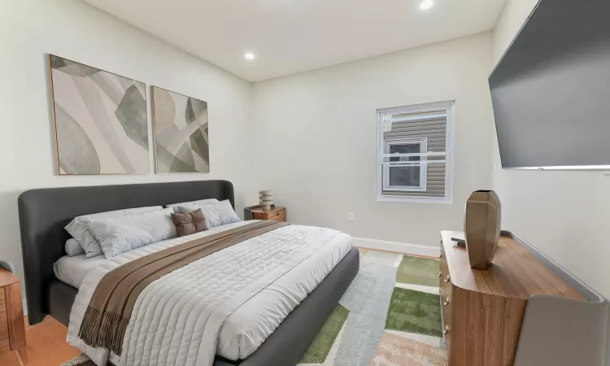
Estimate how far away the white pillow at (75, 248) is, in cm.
215.0
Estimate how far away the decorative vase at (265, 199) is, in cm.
424.6
